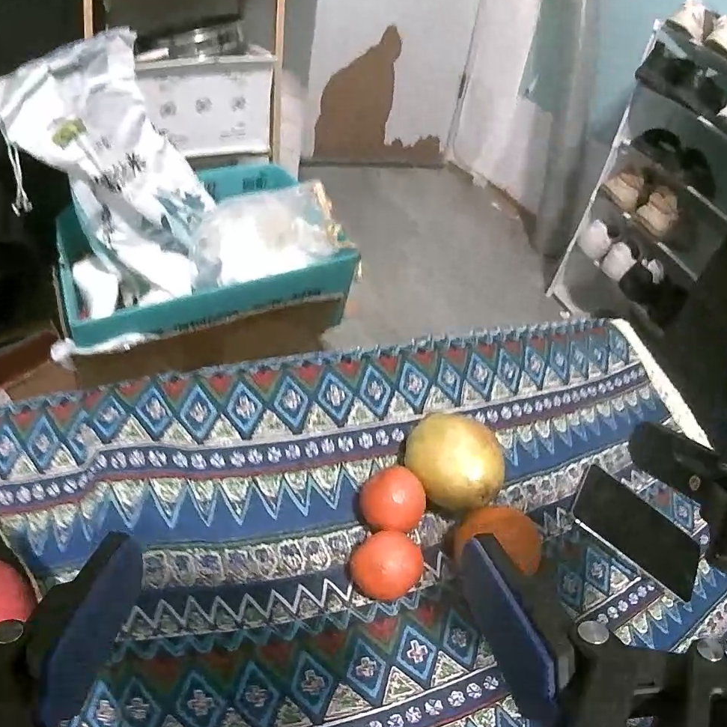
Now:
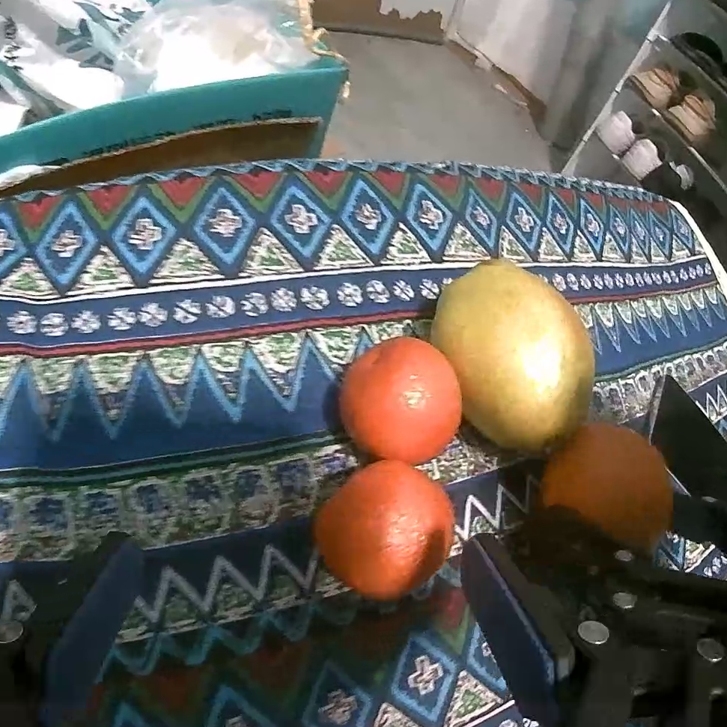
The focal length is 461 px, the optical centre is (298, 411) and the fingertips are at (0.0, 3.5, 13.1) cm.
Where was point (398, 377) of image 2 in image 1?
[390, 488]
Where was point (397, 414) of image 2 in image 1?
[391, 506]
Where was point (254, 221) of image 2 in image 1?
[308, 398]
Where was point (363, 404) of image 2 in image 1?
[372, 503]
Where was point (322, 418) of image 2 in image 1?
[352, 512]
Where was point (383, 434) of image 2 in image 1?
[384, 517]
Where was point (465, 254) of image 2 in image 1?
[436, 407]
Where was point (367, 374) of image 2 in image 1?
[374, 487]
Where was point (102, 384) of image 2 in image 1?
[230, 495]
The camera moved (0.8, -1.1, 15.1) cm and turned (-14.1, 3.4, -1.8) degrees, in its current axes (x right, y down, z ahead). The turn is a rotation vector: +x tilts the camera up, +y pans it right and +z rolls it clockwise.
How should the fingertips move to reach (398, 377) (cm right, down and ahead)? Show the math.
In image 1: (390, 488)
Lens distortion: small
With the camera's turn undone = (390, 488) rotated by (14.1, -3.4, 1.8) degrees = (360, 376)
Shift in x = 360 - 398 = -38 px
Pixels from centre = 360 - 298 = 62 px
Depth = (focal length · move right - pixels from centre · move ahead) / shift = (461 · 0.8 - 62 · 15.1) / (-38) = (368.8 - 936.2) / (-38) = -567.4 / (-38) = 14.9 cm
Right of the camera = (x - centre x) · depth / focal length = (398 - 298) · 14.9 / 461 = 3.2 cm
Down from the camera = (y - centre y) · depth / focal length = (377 - 411) · 14.9 / 461 = -1.1 cm
Offset = (right, down, depth) - fingertips = (3.2, -1.1, 14.9) - (0.0, 3.5, 13.1) = (3.2, -4.6, 1.8) cm
Is that point where the fingertips would close? no
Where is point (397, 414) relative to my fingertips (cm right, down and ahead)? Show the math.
In image 1: (391, 506)
Lens distortion: small
With the camera's turn undone = (391, 506) rotated by (14.1, -3.4, 1.8) degrees = (360, 393)
Shift in x = 360 - 397 = -37 px
Pixels from centre = 360 - 298 = 62 px
Depth = (focal length · move right - pixels from centre · move ahead) / shift = (461 · 0.8 - 62 · 15.1) / (-37) = (368.8 - 936.2) / (-37) = -567.4 / (-37) = 15.3 cm
Right of the camera = (x - centre x) · depth / focal length = (397 - 298) · 15.3 / 461 = 3.3 cm
Down from the camera = (y - centre y) · depth / focal length = (414 - 411) · 15.3 / 461 = 0.1 cm
Offset = (right, down, depth) - fingertips = (3.3, 0.1, 15.3) - (0.0, 3.5, 13.1) = (3.3, -3.4, 2.2) cm
Is that point where the fingertips would close? no
